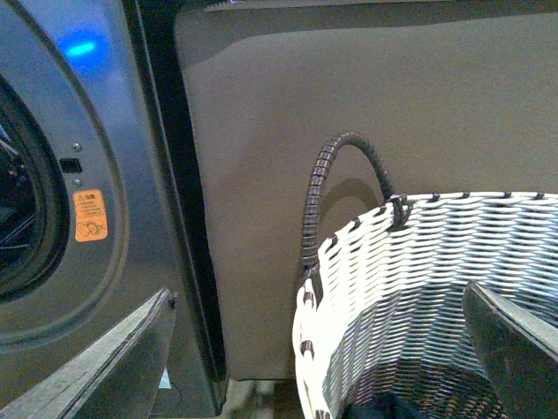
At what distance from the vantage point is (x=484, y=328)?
0.278ft

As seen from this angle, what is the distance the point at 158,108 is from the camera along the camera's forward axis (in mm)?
333

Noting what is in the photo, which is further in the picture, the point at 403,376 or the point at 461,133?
the point at 403,376

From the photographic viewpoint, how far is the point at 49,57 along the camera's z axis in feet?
0.971

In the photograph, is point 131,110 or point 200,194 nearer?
point 131,110

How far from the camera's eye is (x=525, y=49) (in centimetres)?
30.1

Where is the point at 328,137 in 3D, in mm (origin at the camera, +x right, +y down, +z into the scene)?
(48, -70, 343)

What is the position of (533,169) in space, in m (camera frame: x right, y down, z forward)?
(0.257, -0.041, 0.351)

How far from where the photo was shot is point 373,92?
0.321m

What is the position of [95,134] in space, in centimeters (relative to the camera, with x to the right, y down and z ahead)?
(-17.2, -7.0, 33.0)

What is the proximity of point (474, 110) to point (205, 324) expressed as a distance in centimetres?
40.6

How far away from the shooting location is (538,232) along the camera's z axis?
1.225 ft

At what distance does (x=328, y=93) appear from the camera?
12.71 inches

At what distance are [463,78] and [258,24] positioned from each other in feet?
0.614

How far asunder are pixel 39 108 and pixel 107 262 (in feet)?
0.577

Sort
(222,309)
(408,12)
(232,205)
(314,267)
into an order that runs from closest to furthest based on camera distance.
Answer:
(314,267), (408,12), (232,205), (222,309)

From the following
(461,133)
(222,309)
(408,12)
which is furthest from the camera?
(222,309)

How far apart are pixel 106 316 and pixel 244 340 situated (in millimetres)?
183

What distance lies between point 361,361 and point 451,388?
0.513 feet

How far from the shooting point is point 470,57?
11.99 inches

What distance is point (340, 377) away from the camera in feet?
1.273

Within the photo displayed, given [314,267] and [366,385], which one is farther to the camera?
[366,385]

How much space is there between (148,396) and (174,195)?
306 millimetres
